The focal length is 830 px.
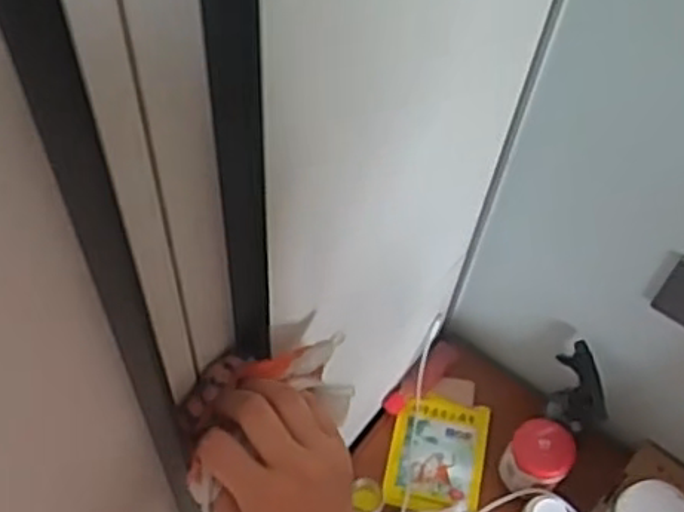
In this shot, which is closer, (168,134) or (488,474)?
(168,134)

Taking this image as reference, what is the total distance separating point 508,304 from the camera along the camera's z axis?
0.960 m

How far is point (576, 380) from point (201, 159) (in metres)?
0.715

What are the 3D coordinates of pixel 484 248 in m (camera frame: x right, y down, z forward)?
(0.159, -0.008, 0.930)

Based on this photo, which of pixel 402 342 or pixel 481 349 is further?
pixel 481 349

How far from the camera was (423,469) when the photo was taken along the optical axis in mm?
1000

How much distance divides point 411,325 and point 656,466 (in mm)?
321

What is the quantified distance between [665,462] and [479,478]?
211 mm

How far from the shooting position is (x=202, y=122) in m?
0.331

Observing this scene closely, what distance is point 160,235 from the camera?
0.353m

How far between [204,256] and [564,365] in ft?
2.203

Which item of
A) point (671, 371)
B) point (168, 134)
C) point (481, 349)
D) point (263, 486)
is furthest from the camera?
point (481, 349)

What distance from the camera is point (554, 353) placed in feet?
3.188

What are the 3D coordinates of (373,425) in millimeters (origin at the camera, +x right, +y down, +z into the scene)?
(38, 210, 1035)

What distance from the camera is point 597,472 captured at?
1.005 metres

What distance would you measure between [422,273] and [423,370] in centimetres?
21.8

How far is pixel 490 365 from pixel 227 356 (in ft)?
2.098

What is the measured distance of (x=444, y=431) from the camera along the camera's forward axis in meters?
1.027

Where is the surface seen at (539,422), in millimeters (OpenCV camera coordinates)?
(230, 194, 974)

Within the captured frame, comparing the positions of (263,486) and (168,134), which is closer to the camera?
(168,134)

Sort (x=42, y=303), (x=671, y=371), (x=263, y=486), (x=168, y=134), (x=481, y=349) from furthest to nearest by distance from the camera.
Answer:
1. (x=481, y=349)
2. (x=671, y=371)
3. (x=263, y=486)
4. (x=42, y=303)
5. (x=168, y=134)

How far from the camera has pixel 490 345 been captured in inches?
41.12

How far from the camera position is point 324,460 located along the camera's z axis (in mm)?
465
